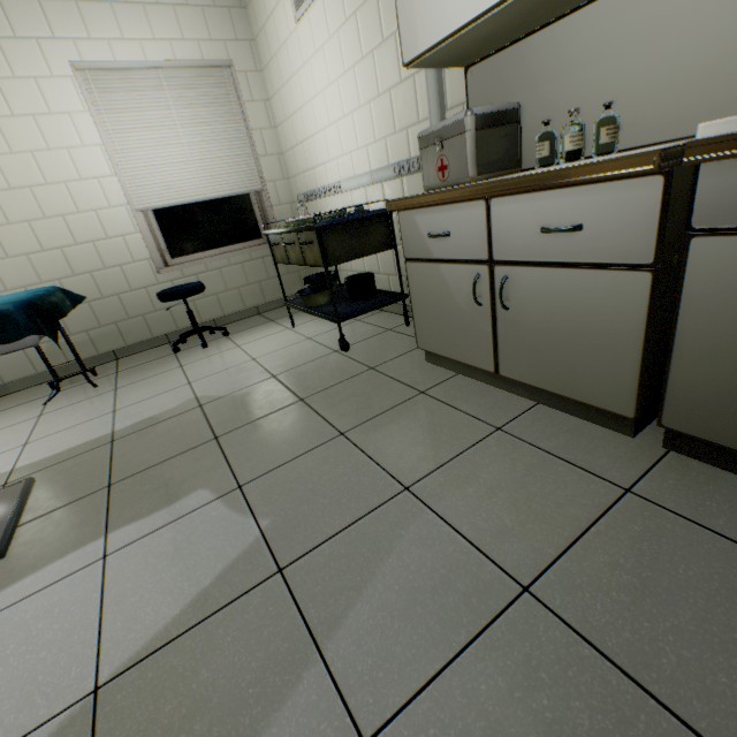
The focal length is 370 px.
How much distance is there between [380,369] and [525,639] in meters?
1.64

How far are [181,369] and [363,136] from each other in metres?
2.37

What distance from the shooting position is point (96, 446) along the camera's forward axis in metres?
2.12

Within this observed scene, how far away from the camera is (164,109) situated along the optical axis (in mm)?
3404

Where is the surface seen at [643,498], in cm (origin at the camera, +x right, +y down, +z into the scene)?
(84, 40, 113)

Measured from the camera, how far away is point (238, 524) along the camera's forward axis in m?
1.35

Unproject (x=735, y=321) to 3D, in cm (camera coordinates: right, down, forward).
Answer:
(97, -12, 98)

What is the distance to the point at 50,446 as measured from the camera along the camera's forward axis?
224cm

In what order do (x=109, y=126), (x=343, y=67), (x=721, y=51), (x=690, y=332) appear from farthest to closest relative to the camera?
(x=109, y=126) → (x=343, y=67) → (x=721, y=51) → (x=690, y=332)

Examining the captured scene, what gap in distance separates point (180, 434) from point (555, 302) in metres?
1.98

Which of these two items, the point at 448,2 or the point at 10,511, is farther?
the point at 10,511

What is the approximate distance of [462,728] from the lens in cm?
73

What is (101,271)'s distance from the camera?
350cm

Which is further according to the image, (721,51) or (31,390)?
(31,390)

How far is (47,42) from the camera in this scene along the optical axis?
294cm

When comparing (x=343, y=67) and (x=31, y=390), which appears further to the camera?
(x=31, y=390)

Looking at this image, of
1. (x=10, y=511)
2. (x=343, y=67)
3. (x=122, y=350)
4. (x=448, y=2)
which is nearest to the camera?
(x=448, y=2)

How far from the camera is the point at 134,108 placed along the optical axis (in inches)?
130

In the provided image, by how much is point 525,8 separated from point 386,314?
2220 mm

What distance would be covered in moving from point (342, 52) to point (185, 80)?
1.74 meters

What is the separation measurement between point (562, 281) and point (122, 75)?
4.06 m

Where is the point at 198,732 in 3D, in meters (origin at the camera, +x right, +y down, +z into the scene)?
(-0.37, 0.80, 0.81)

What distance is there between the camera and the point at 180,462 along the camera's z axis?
1.80 m
